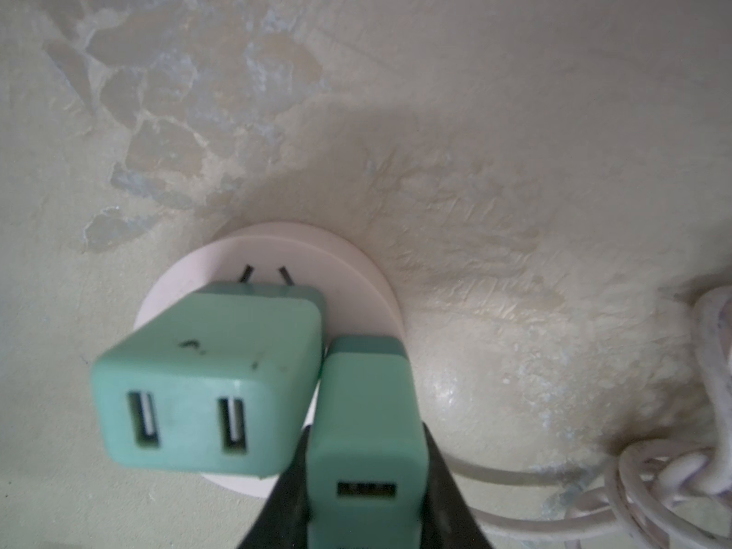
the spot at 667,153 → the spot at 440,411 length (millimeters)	134
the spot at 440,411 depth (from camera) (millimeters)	149
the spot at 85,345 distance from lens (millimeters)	141
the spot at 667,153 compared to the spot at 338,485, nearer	spot at 338,485
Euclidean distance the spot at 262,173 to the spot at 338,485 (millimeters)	101
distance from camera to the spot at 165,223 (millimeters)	125
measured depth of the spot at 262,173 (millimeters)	119
